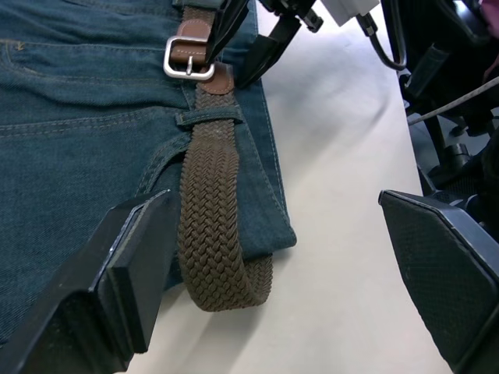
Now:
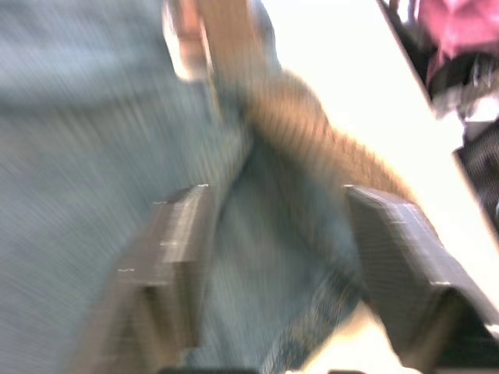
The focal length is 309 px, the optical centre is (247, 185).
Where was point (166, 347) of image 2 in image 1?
on the gripper
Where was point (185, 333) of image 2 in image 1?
on the gripper
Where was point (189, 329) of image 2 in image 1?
on the gripper
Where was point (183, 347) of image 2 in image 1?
on the gripper
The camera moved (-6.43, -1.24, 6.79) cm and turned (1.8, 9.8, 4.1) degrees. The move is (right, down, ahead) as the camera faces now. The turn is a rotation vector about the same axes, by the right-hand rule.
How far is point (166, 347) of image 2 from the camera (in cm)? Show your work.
Same point in image 1: it moves with the camera, so can't triangulate
Depth ≈ 6.3 cm
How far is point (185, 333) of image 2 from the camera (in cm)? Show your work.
Same point in image 1: it moves with the camera, so can't triangulate
Depth ≈ 6.6 cm
